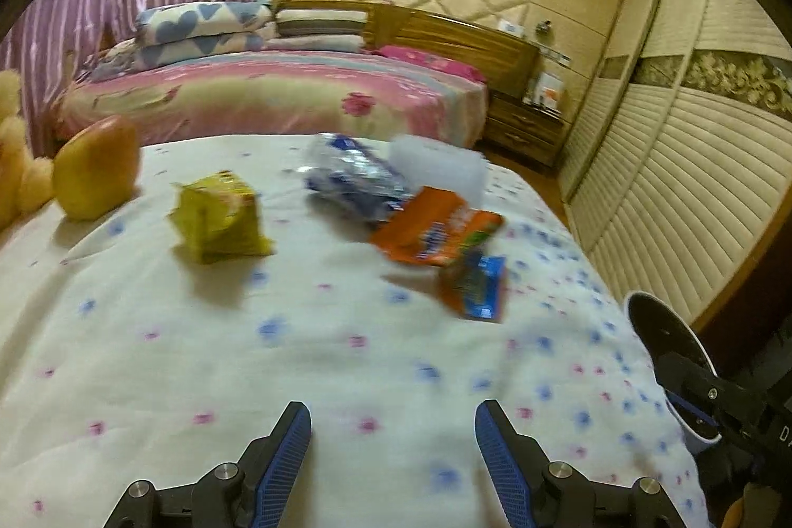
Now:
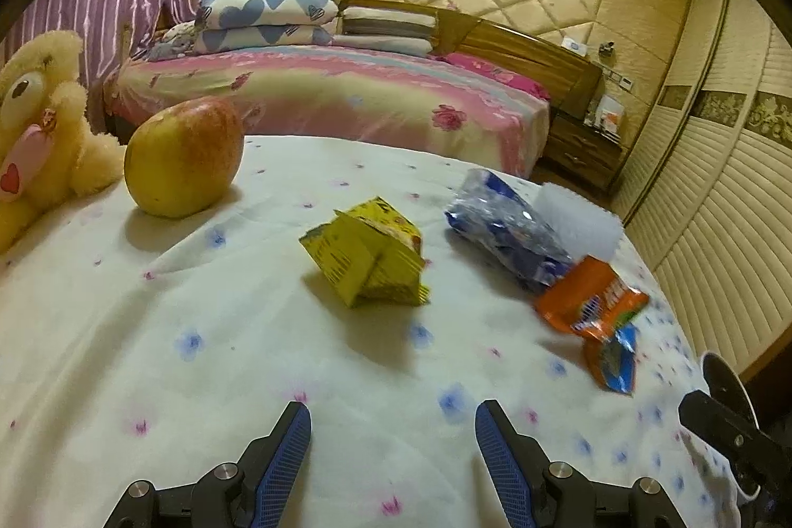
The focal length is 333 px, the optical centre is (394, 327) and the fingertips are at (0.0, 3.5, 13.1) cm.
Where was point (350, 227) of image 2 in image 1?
[187, 196]
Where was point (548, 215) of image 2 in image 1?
[398, 161]
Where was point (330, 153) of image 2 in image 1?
[225, 147]
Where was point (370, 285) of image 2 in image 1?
[208, 240]
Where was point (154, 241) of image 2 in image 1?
[73, 239]
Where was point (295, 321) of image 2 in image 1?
[159, 280]
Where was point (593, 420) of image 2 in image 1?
[448, 348]
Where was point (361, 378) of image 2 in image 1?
[199, 316]
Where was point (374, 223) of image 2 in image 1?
[209, 190]
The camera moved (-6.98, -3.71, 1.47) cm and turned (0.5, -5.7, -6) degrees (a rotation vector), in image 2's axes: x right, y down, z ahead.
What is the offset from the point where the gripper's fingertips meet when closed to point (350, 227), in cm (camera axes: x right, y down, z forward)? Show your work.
Match in image 1: (187, 196)
Lens distortion: too large to triangulate
Depth by eye ≈ 14.2 cm
Right of the camera ≈ -2.0 cm
Down from the camera ≈ -4.4 cm
Offset = (right, down, depth) - fingertips = (-2.0, -4.4, 14.2) - (0.0, 3.5, 13.1) = (-2.0, -7.9, 1.1) cm
Between the fingers? no
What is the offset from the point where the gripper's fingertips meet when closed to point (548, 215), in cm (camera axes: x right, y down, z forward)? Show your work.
Match in image 1: (398, 161)
Lens distortion: too large to triangulate
Depth by eye ≈ 21.1 cm
Right of the camera ≈ 11.1 cm
Down from the camera ≈ -8.1 cm
Offset = (right, down, depth) - fingertips = (11.1, -8.1, 21.1) - (0.0, 3.5, 13.1) = (11.1, -11.6, 8.0) cm
Between the fingers? no
